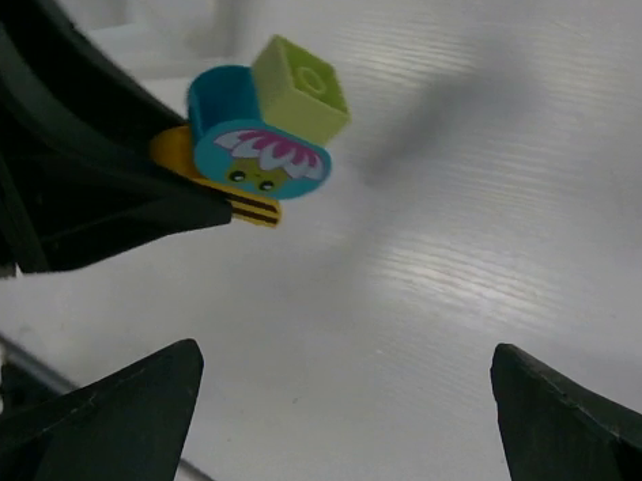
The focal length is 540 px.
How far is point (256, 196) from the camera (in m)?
0.24
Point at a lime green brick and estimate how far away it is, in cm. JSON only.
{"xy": [299, 91], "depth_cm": 19.3}
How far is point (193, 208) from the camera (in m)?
0.22
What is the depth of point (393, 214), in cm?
29.9
